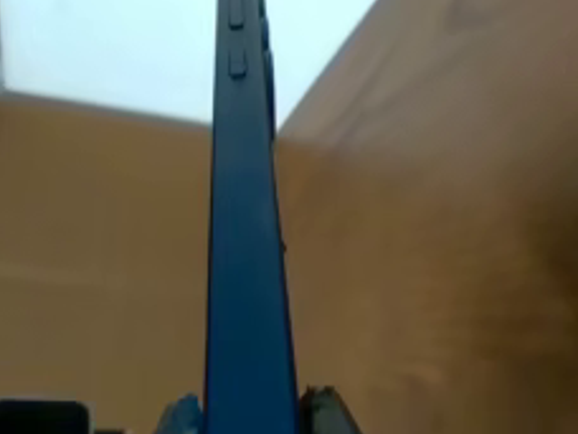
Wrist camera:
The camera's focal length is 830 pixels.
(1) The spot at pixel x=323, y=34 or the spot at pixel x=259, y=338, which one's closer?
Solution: The spot at pixel x=259, y=338
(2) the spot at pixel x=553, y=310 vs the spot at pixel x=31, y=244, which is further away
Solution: The spot at pixel x=31, y=244
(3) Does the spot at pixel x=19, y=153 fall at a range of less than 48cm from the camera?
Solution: No
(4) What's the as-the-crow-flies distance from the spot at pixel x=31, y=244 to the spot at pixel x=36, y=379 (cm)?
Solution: 14.9cm
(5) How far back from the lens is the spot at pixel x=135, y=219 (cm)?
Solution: 95.8cm
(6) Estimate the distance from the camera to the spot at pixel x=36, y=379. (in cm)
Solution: 87.0cm
